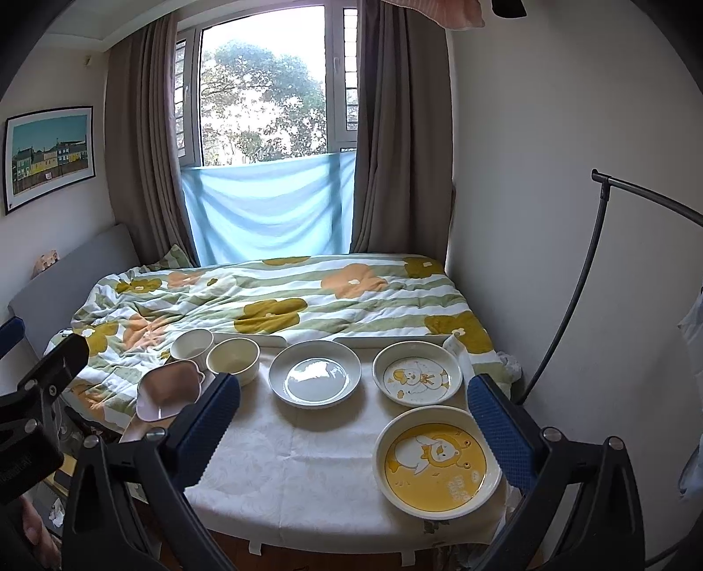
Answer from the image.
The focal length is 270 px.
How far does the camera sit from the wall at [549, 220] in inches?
25.1 in

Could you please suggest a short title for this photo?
Dishes on a Bedroom Table

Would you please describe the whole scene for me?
Several bowls and plates sit on a table with a pale covering, and black gripper arms reach in from the edges of the view. Behind the table is a bed with striped, floral bedding, below a window with brown curtains and a light blue cloth over its lower part. A framed picture hangs on the wall to the left.

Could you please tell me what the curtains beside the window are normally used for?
They are normally used to block light and give privacy.

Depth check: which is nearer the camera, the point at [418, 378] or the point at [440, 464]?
the point at [440, 464]

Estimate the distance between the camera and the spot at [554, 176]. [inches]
22.4 in

